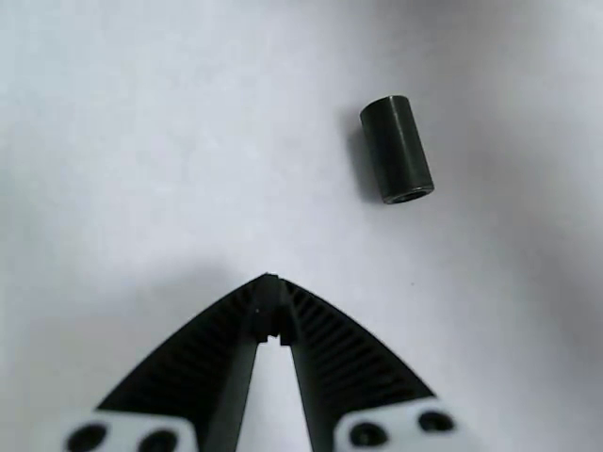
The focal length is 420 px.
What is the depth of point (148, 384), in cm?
8.7
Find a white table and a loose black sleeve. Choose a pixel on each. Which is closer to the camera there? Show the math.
White table: pixel (142, 141), depth ≈ 16.5 cm
Loose black sleeve: pixel (396, 150), depth ≈ 14.4 cm
Comparison: 14.4 < 16.5
Answer: loose black sleeve
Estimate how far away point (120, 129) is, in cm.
16.7
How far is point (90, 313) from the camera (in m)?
0.154
